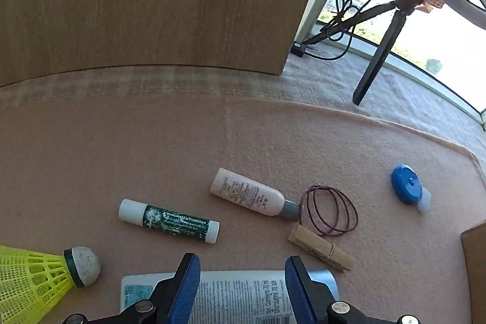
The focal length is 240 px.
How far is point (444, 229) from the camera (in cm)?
24.5
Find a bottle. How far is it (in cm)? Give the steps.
Pixel: (235, 188)
Edges: (214, 179), (298, 213)
Size in the image = √((298 - 214)² + (213 - 179)²) = 91 px
Actual size ≈ 6.8 cm
Depth = focal length · actual size / size in the image = 240 · 6.8 / 91 = 17.9 cm
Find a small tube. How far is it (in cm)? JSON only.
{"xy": [135, 212], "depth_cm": 15.2}
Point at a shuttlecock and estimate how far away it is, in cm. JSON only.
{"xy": [43, 278], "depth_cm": 10.2}
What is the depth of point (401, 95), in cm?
35.6
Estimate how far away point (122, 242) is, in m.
0.155
